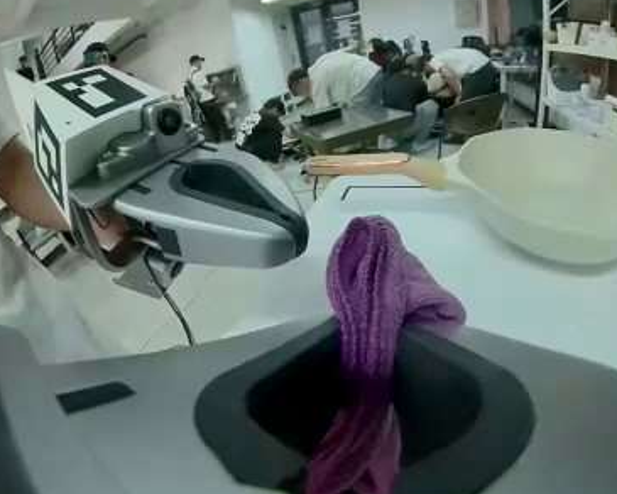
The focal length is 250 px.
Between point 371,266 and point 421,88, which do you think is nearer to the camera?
point 371,266

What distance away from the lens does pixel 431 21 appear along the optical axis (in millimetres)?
3469

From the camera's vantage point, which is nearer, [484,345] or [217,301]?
[484,345]

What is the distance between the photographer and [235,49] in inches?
146.45

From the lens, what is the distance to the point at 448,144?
2.032 meters

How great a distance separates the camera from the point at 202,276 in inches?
67.68

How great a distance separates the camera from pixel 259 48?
411.0 cm

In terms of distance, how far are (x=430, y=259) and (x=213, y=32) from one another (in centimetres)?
533.0

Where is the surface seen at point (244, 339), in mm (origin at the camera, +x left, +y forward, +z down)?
(21, 84, 29)

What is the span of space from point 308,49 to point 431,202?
589.8cm

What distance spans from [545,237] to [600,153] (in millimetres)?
262

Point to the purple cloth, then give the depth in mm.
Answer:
[371,279], 100 mm

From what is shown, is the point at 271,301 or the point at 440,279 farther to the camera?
the point at 271,301

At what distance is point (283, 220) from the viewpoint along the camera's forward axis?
13.6 centimetres

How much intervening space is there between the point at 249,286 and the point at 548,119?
320.8 centimetres

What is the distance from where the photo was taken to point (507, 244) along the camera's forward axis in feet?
0.896

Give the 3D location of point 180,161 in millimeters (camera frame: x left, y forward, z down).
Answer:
(88, 163, -53)

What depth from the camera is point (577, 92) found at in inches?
32.87
